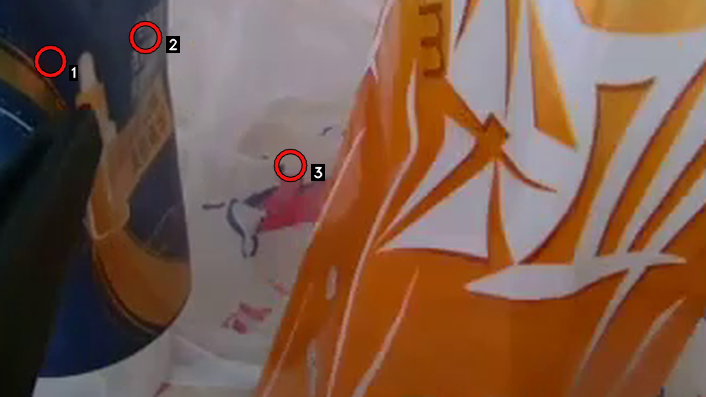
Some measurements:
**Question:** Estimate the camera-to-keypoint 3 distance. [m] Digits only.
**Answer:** 0.271

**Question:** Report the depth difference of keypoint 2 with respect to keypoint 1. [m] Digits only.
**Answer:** 0.025

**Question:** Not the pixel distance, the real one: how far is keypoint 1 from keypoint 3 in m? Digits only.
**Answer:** 0.148

